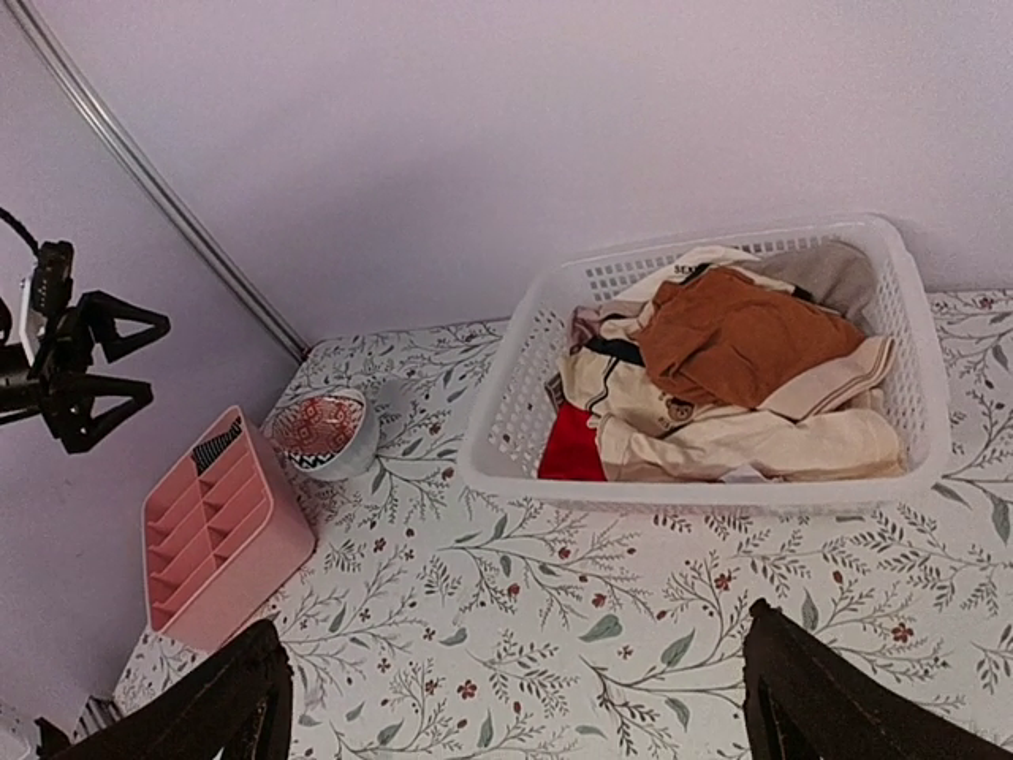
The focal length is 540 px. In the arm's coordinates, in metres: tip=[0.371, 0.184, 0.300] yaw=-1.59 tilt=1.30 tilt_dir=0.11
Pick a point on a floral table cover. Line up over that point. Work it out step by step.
Floral table cover: at (455, 621)
Where the gripper would land: (719, 755)
Error right in the picture ~ -0.199 m
Error up in the picture ~ 0.145 m
Picture right, in the arm's axes = (cos(yaw), sin(yaw)) = (cos(-1.59), sin(-1.59)) = (-0.019, -1.000)
Picture up, in the arm's axes = (-sin(yaw), cos(yaw)) = (1.000, -0.019)
Move = error right * picture right + error up * picture up = -0.199 * (-0.019, -1.000) + 0.145 * (1.000, -0.019) = (0.149, 0.196) m
Target = tip + move = (0.371, 0.184) + (0.149, 0.196) = (0.520, 0.380) m
Length of the move = sqrt(0.149**2 + 0.196**2) = 0.246 m
Already lined up (within 0.02 m)? 0.246 >= 0.02, so no
